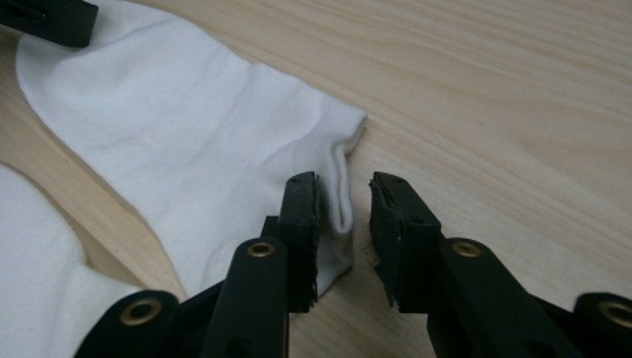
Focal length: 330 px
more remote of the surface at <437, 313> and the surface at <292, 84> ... The surface at <292, 84>
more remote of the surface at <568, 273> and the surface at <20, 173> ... The surface at <20, 173>
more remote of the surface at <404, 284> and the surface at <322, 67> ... The surface at <322, 67>
